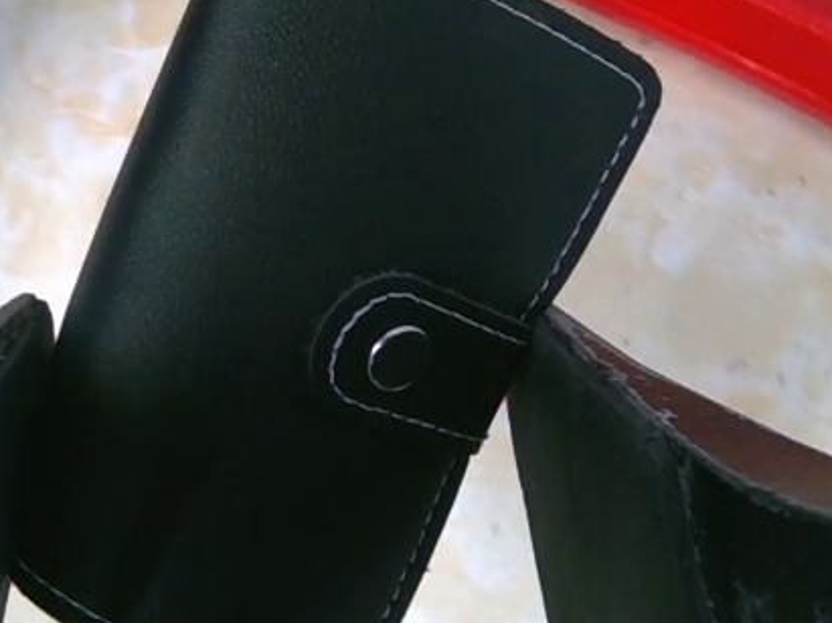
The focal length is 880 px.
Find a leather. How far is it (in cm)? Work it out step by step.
Position in the image: (391, 126)
Endpoints: (106, 214), (494, 407)
Apparent span = sqrt((494 - 106)^2 + (407 - 214)^2) = 433 px
Real span: about 5.9 cm
Depth = focal length * real span / apparent span = 880 * 5.9 / 433 = 12.0 cm
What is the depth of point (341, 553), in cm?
12.1
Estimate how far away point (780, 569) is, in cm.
6.4
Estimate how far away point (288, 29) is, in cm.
11.5
